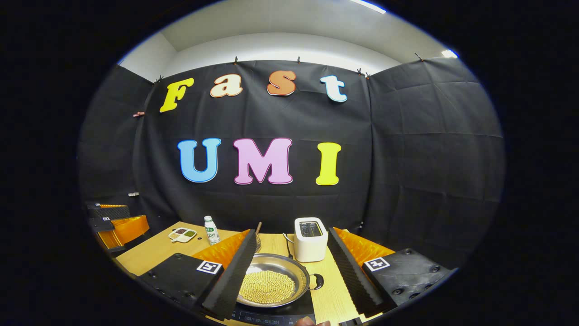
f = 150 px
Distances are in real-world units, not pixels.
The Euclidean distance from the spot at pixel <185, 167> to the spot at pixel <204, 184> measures 19.4 centimetres.
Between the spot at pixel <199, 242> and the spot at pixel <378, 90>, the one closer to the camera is the spot at pixel <199, 242>.
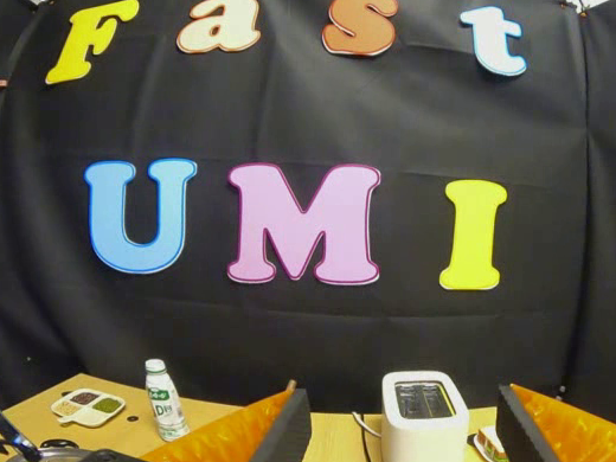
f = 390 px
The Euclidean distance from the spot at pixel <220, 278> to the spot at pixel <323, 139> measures 48.8 centimetres.
